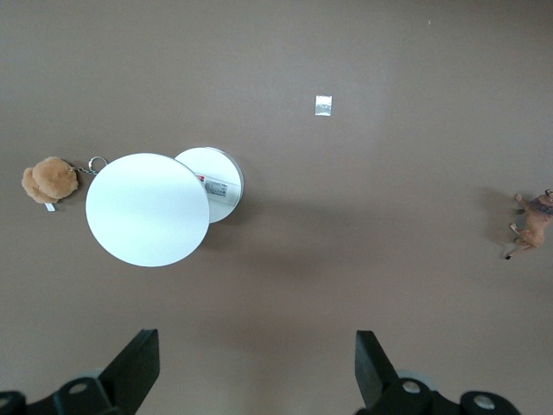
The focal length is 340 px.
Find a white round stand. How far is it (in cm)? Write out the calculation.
Location: (218, 170)
Edge pixels: (199, 148), (232, 209)
Apparent size = √((232 − 199)² + (209 − 148)²) = 69 px
Actual size ≈ 10.5 cm
Distance = focal length × actual size ÷ apparent size = 340 × 10.5 ÷ 69 = 51.7 cm
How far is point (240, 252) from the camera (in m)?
0.567
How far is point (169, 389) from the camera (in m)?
0.624
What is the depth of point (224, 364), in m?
0.613
